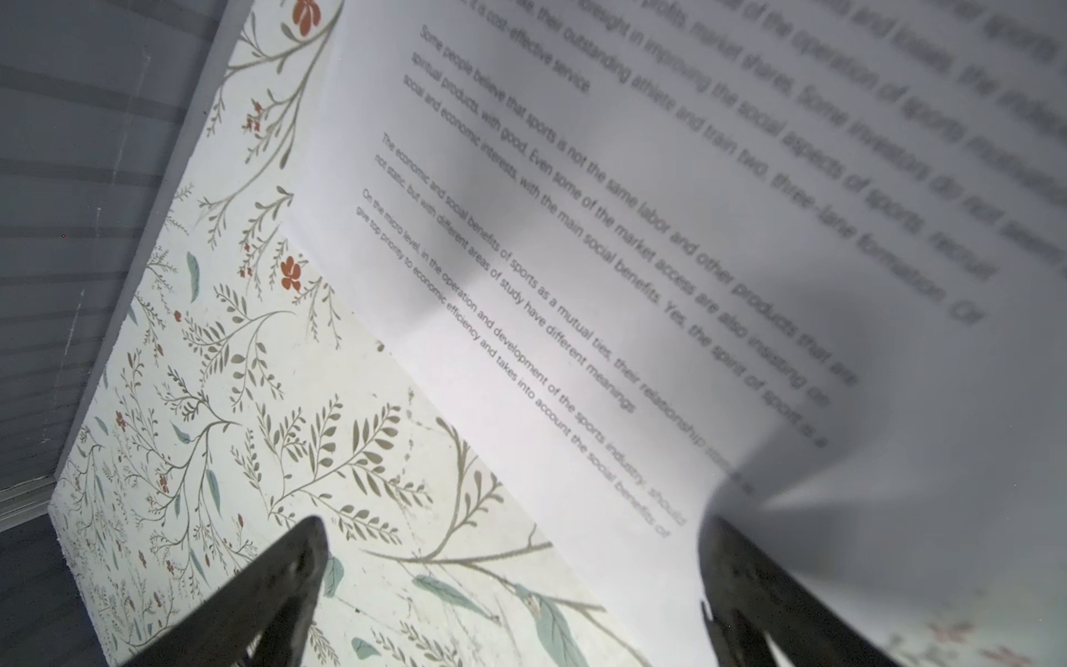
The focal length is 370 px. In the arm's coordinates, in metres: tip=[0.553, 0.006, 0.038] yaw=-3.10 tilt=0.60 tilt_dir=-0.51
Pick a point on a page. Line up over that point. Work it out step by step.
Page: at (694, 237)
Spot straight below the gripper: (551, 486)
Error right in the image ~ 0.035 m
Error up in the image ~ 0.070 m
Image right, in the arm's axes = (cos(yaw), sin(yaw)) = (cos(-3.10), sin(-3.10)) = (-0.999, -0.042)
Image up, in the arm's axes = (-sin(yaw), cos(yaw)) = (0.042, -0.999)
Move = error right * image right + error up * image up = 0.035 * (-0.999, -0.042) + 0.070 * (0.042, -0.999) = (-0.032, -0.071) m
New position = tip + move = (0.553, 0.006) + (-0.032, -0.071) = (0.521, -0.065) m
Distance to move = sqrt((-0.032)**2 + (-0.071)**2) = 0.078 m
Lined up before the move (within 0.02 m)? 0.078 >= 0.02, so no
